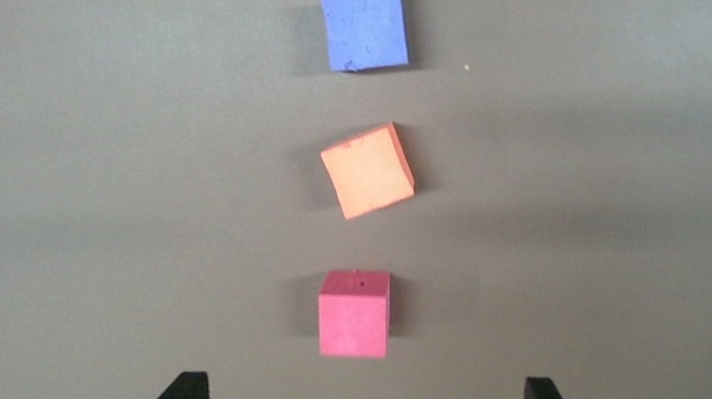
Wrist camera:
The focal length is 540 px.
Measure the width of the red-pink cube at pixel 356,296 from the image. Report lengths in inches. Approximately 2.5 inches.
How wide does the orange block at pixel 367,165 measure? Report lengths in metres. Somewhere near 0.065 metres.
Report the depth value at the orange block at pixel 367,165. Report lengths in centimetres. Close to 45.2 centimetres.
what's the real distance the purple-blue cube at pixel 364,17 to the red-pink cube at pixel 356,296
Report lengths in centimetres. Close to 23.6 centimetres.
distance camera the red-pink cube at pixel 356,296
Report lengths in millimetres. About 475 millimetres from the camera.
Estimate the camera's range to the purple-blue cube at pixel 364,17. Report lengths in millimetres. Somewhere near 413 millimetres.
